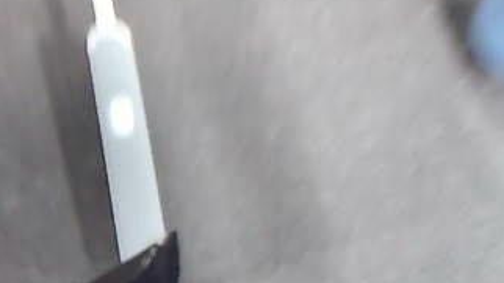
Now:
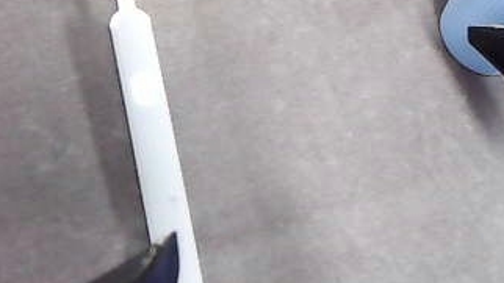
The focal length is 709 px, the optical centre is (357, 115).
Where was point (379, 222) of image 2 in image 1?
[376, 263]
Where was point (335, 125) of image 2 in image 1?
[331, 155]
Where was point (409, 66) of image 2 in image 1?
[412, 89]
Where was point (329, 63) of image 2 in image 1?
[327, 85]
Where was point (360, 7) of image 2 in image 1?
[362, 23]
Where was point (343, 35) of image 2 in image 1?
[343, 54]
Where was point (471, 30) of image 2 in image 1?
moved
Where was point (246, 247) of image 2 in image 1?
out of view
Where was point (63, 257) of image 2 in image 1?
out of view
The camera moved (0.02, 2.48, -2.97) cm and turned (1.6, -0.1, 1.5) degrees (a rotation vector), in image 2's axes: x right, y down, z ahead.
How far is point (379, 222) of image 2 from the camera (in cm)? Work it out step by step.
In image 1: (376, 263)
Lens distortion: small
Corrected for the turn = (376, 263) rotated by (-1.6, 0.1, -1.5) degrees = (382, 283)
Shift in y = 283 - 222 = 61 px
Pixels from centre = 283 - 115 = 168 px
Depth = (focal length * move down - pixels from centre * move ahead) / shift = (709 * 2.48 - 168 * (-2.97)) / 61 = (1758.32 - (-498.96)) / 61 = 2257.28 / 61 = 37.0 cm
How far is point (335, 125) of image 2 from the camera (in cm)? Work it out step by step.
In image 1: (331, 155)
Lens distortion: small
Corrected for the turn = (331, 155) rotated by (-1.6, 0.1, -1.5) degrees = (334, 176)
Shift in y = 176 - 125 = 51 px
Pixels from centre = 176 - 115 = 61 px
Depth = (focal length * move down - pixels from centre * move ahead) / shift = (709 * 2.48 - 61 * (-2.97)) / 51 = (1758.32 - (-181.17)) / 51 = 1939.49 / 51 = 38.0 cm
